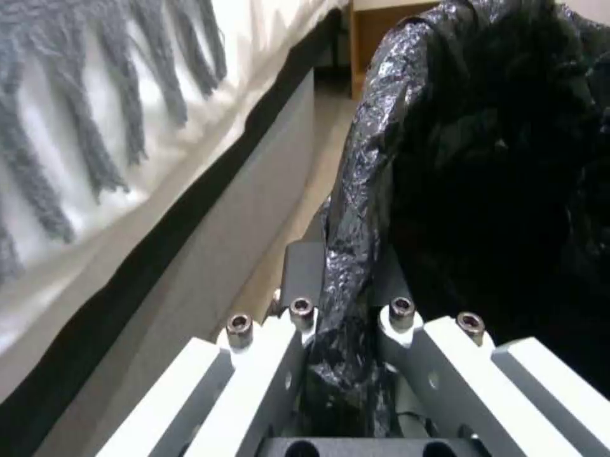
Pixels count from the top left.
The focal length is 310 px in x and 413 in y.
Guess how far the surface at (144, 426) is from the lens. It's 68 millimeters away.
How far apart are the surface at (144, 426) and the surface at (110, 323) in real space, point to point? Just about 321 millimeters.
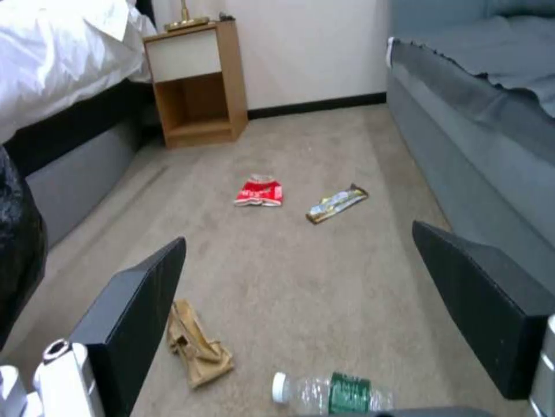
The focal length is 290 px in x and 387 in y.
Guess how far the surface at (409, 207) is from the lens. It's 816 millimeters away.
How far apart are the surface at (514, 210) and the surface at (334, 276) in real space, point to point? Just about 343 millimeters.
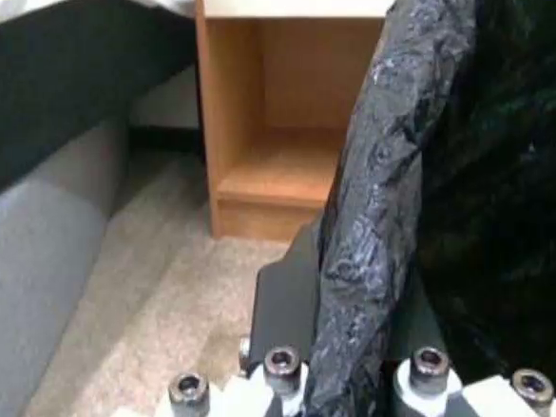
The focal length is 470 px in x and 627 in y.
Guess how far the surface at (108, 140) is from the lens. It's 879 millimeters away.
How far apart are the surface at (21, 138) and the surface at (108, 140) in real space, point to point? Just about 394 millimeters.
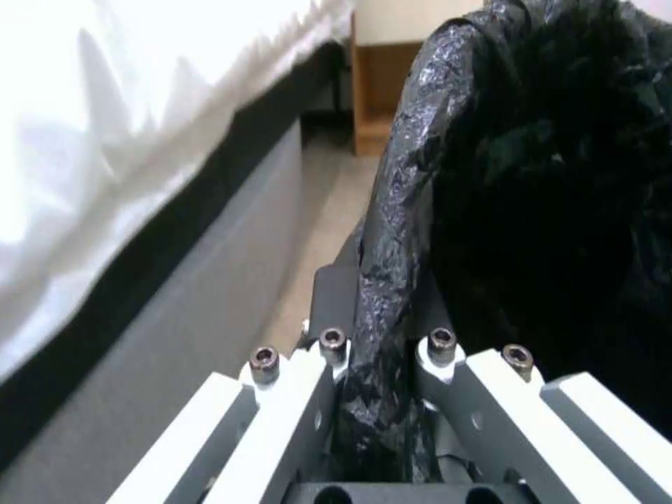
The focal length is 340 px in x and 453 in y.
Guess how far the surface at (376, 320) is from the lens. It's 95 millimeters away.
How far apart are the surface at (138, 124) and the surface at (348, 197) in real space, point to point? Just about 730 millimeters.
